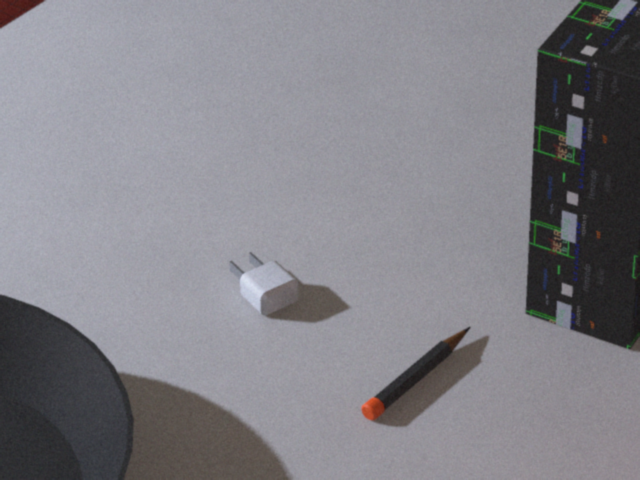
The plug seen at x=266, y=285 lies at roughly 137 centimetres from the camera.
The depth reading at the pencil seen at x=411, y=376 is 132 centimetres.
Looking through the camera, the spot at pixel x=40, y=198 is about 146 centimetres away.
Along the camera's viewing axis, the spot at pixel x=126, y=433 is 124 centimetres out.
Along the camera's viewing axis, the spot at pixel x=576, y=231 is 132 centimetres out.
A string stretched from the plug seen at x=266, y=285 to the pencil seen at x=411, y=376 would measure 10 centimetres.
